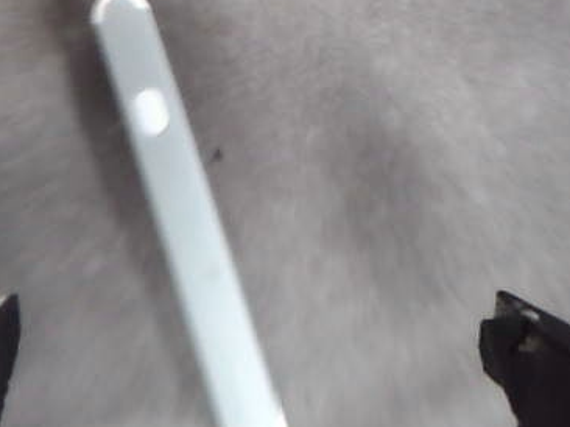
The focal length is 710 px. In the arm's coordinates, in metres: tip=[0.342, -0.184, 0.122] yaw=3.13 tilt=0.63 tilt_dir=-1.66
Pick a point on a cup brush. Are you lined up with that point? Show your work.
Cup brush: pixel (190, 239)
Where the gripper would land if lowered vertically: (240, 341)
Gap right in the picture ~ -0.016 m
Gap up in the picture ~ 0.032 m
Picture right, in the arm's axes = (cos(yaw), sin(yaw)) = (cos(3.13), sin(3.13)) = (-1.000, 0.012)
Picture up, in the arm's axes = (-sin(yaw), cos(yaw)) = (-0.012, -1.000)
Move = gap right * picture right + gap up * picture up = -0.016 * (-1.000, 0.012) + 0.032 * (-0.012, -1.000) = (0.016, -0.032) m
New position = tip + move = (0.342, -0.184) + (0.016, -0.032) = (0.358, -0.216) m
Length of the move = sqrt(0.016**2 + (-0.032)**2) = 0.036 m
Lined up (within 0.02 m)? 0.036 >= 0.02, so no
